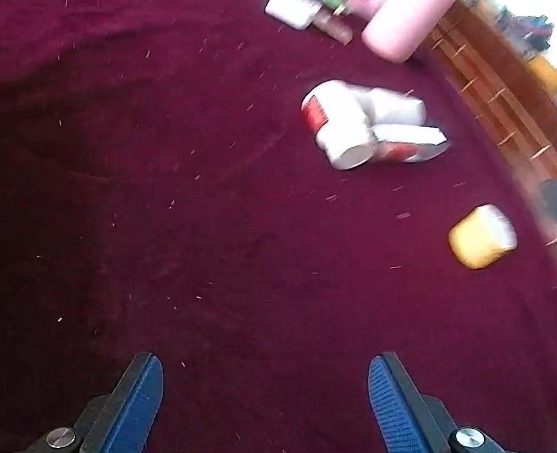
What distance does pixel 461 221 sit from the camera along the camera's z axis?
0.988 ft

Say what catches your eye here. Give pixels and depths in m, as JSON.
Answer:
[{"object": "maroon cloth", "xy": [197, 213], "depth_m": 0.188}]

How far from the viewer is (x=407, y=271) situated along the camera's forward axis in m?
0.234

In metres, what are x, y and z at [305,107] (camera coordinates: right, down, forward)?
(0.020, -0.085, 0.268)

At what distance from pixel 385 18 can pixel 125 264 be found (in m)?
0.419

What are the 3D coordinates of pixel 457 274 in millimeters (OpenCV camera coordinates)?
(130, 32, 260)

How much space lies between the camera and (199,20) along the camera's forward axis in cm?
30.0

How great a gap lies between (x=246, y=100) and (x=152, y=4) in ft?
0.463

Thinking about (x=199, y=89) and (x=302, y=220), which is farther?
(x=199, y=89)

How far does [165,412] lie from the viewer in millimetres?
129

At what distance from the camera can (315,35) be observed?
15.08 inches

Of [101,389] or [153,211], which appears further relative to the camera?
[153,211]

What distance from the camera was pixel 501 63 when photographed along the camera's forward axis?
0.852 metres

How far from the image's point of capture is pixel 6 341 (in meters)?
0.115

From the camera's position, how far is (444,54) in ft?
3.349

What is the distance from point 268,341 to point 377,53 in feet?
1.301

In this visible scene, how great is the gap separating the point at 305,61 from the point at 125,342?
11.38 inches

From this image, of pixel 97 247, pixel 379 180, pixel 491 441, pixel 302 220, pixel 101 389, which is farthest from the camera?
pixel 379 180
